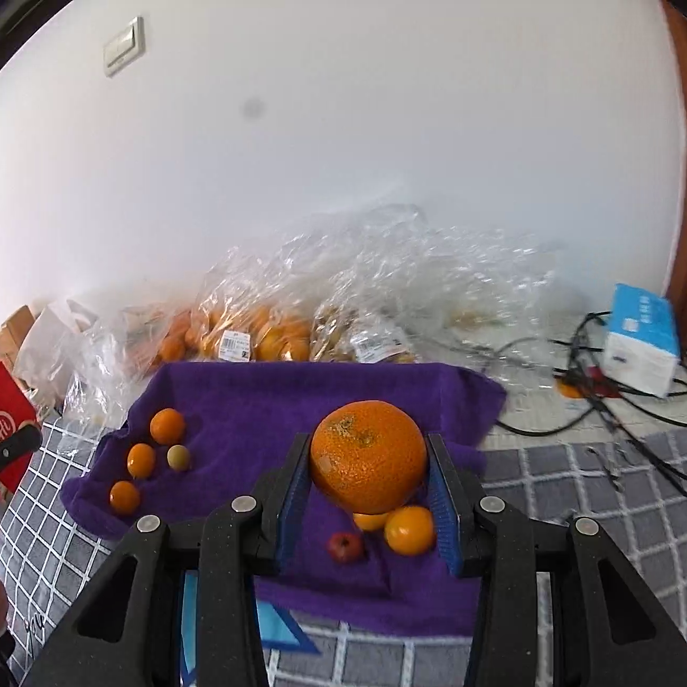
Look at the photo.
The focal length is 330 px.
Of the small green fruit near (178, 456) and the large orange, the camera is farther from the small green fruit.
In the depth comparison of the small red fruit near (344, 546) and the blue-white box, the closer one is the small red fruit.
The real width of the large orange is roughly 40 millimetres.
